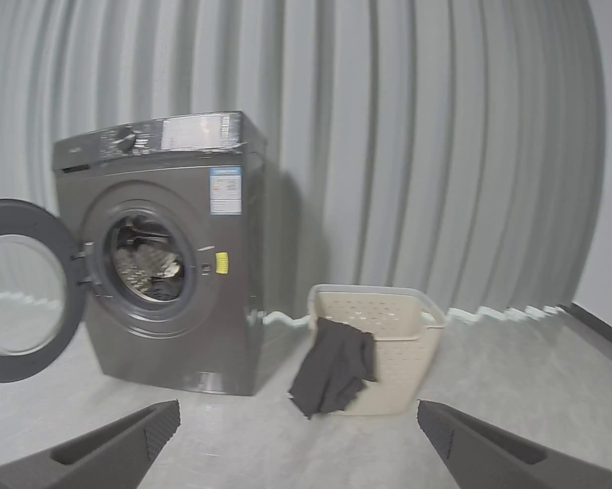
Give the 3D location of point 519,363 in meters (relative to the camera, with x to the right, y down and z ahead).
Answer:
(1.013, 0.527, 0.914)

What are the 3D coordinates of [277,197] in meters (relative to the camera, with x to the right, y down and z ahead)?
(-0.127, -0.216, 1.166)

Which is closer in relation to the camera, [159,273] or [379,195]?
[159,273]

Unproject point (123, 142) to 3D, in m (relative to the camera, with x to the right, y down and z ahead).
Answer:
(-0.436, -0.260, 0.521)

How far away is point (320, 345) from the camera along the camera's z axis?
0.604m

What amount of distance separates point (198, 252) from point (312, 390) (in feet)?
1.521

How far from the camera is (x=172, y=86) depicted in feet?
3.135

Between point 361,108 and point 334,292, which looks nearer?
point 334,292

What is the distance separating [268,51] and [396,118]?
0.618 metres

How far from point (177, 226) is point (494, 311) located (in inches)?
68.60

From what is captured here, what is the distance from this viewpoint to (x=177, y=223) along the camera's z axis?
602 mm

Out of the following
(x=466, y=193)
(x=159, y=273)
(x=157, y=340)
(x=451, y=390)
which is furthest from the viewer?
(x=466, y=193)

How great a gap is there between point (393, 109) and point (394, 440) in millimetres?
1253

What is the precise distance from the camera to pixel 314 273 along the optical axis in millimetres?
1251

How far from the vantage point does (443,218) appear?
1217 millimetres

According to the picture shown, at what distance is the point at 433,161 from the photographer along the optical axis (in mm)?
1113

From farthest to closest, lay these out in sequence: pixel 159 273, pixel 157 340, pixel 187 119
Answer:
1. pixel 159 273
2. pixel 157 340
3. pixel 187 119

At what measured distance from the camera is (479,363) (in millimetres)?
938

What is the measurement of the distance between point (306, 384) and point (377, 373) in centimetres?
20.7

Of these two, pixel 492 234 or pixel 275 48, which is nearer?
pixel 275 48

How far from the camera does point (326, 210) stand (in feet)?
3.949

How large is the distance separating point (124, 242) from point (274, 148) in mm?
736

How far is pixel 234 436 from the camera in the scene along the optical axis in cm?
59.6
